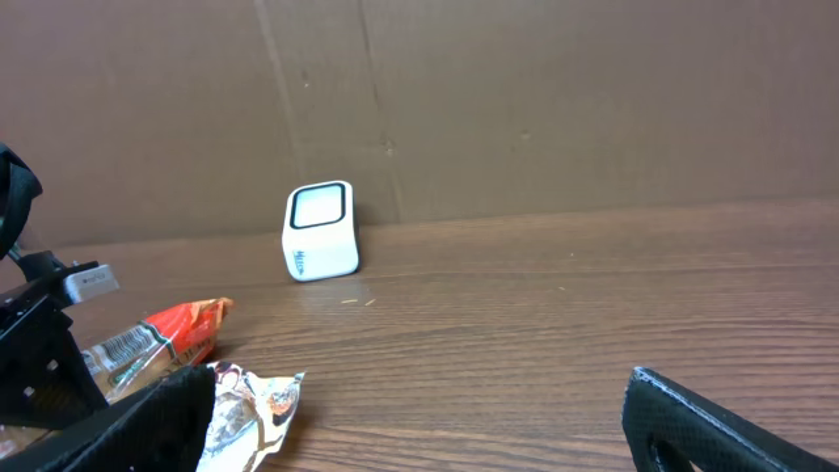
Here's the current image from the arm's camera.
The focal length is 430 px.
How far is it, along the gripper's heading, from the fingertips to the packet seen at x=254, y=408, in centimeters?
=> 15 centimeters
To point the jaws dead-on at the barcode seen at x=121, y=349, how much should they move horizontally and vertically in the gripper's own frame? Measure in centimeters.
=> left by 24 centimeters; down by 16 centimeters
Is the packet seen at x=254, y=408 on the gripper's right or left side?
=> left
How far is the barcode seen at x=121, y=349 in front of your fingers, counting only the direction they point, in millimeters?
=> 202 millimeters
